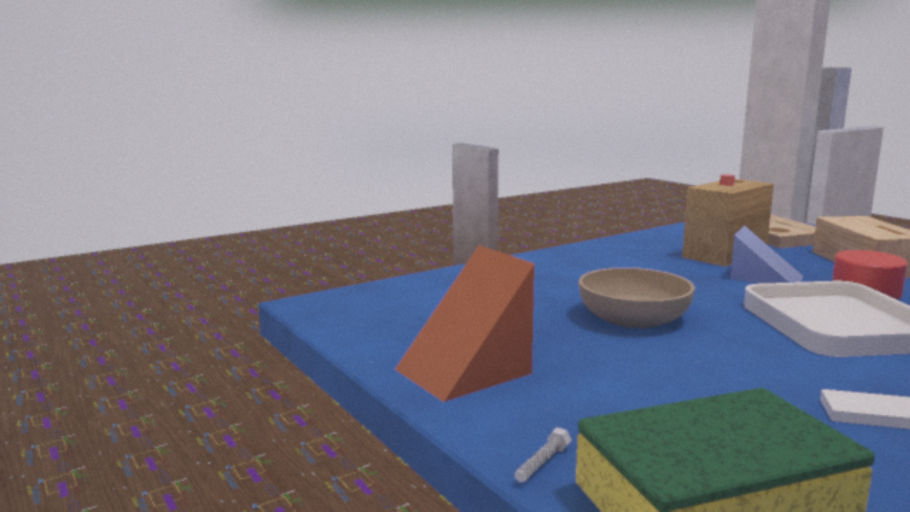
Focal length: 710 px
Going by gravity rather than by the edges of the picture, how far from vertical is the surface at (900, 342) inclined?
about 0°
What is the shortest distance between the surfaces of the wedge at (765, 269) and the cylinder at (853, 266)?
about 2.4 centimeters
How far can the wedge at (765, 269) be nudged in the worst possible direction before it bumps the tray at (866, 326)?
about 2.7 centimeters
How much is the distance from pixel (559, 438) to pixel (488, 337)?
about 8.3 centimeters
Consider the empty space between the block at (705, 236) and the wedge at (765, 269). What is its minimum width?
about 1.1 centimeters
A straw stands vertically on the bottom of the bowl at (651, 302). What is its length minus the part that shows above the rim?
about 2.0 centimeters
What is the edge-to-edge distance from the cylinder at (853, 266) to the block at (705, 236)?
about 9.1 centimeters
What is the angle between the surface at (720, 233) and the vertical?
about 0°
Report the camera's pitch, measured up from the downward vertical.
about 75°
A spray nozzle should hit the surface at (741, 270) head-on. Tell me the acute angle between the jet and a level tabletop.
about 0°
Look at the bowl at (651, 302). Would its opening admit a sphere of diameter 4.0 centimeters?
yes
